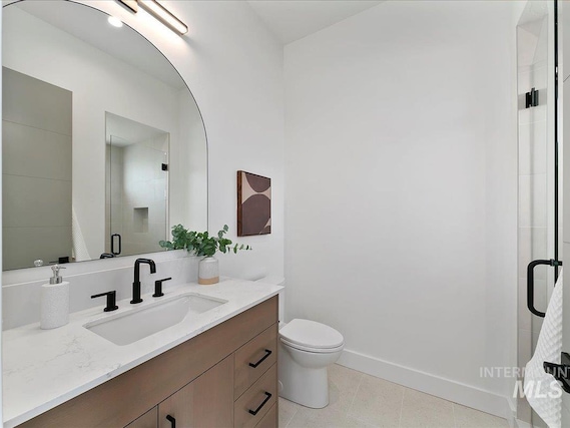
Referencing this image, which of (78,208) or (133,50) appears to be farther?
(133,50)

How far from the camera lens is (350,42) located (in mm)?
2211

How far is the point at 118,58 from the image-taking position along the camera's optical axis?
1241 millimetres

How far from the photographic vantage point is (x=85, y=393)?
0.63 m

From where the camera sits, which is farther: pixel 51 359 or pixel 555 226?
pixel 555 226

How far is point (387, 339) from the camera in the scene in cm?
205

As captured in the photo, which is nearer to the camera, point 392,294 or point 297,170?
point 392,294

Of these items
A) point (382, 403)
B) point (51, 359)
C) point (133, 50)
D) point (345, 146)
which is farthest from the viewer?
point (345, 146)

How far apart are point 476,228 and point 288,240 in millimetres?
1477

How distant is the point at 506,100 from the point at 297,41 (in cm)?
178

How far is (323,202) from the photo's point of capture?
92.0 inches

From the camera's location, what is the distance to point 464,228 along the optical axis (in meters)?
1.80

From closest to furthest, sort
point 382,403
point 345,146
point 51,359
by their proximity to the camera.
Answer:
point 51,359 → point 382,403 → point 345,146

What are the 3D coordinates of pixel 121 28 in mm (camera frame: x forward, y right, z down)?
(1242, -786, -892)

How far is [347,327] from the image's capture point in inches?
87.0

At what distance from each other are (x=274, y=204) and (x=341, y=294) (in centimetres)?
98

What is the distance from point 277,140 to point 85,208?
1.70 m

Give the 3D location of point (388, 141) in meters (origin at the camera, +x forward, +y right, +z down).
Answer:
(2.05, 0.81, -0.57)

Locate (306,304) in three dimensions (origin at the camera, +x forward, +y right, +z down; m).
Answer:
(2.40, 0.19, 0.83)

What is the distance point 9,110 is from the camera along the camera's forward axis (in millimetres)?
895

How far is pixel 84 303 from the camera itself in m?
1.07

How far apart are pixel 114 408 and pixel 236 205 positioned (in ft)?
4.56

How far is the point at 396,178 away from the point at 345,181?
1.33 feet
